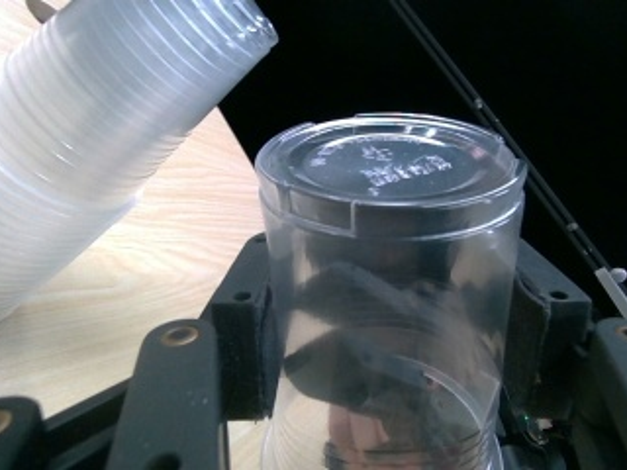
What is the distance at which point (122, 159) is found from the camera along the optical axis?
0.529 ft

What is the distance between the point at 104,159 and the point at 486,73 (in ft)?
3.863

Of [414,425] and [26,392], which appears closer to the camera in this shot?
[414,425]

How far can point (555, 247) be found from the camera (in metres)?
1.021

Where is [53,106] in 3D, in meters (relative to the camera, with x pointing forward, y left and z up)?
(0.145, 0.085, 0.042)

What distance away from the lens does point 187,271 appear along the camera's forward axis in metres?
0.351

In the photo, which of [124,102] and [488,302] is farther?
[124,102]

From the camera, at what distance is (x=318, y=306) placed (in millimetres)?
74

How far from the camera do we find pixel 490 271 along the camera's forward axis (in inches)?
2.84

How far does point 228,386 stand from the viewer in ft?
0.255

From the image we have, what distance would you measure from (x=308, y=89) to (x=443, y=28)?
1.381ft

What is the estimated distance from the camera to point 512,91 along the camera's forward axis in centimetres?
107.8

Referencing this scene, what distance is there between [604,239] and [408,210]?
1119mm

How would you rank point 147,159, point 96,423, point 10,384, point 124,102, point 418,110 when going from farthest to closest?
point 418,110 > point 10,384 > point 147,159 > point 124,102 > point 96,423

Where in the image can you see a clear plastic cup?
(392,294)

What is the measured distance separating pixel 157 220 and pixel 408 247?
1.072ft

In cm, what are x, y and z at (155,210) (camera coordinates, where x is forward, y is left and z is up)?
(36.6, 13.2, 2.1)

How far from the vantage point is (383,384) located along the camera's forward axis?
7.4cm
